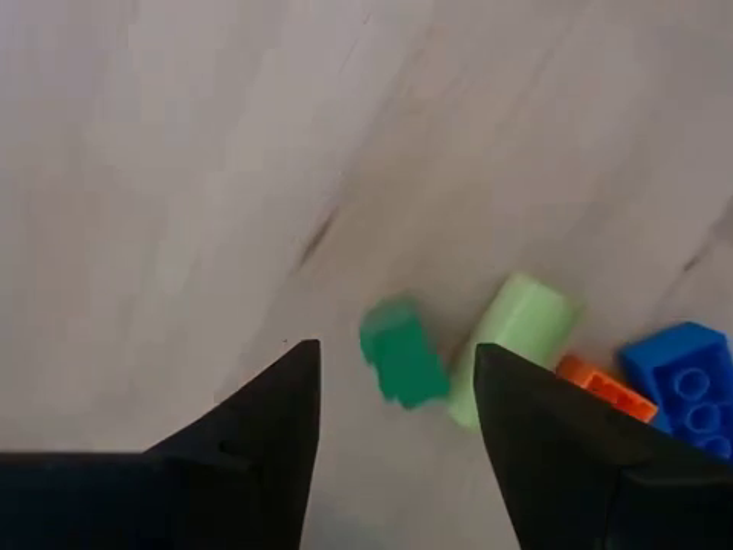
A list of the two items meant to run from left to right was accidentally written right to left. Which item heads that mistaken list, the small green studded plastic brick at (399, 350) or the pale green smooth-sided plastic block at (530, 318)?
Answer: the pale green smooth-sided plastic block
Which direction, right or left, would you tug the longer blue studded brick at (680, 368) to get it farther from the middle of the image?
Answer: right
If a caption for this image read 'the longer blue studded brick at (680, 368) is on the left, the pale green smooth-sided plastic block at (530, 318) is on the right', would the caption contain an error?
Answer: yes
